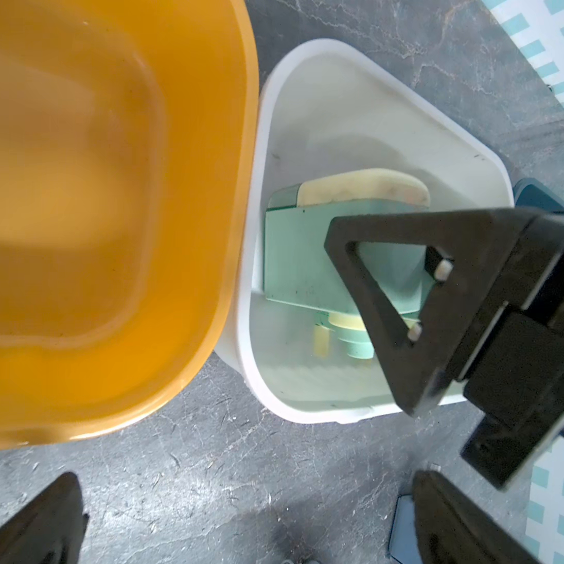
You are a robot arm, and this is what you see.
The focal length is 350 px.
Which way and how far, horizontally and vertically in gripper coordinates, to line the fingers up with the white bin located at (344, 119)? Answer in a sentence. Move 58 mm right and 85 mm up.
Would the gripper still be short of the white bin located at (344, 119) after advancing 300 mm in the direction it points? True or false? false
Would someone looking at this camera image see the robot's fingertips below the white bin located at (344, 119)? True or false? True.
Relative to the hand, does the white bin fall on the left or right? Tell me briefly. My answer: right.
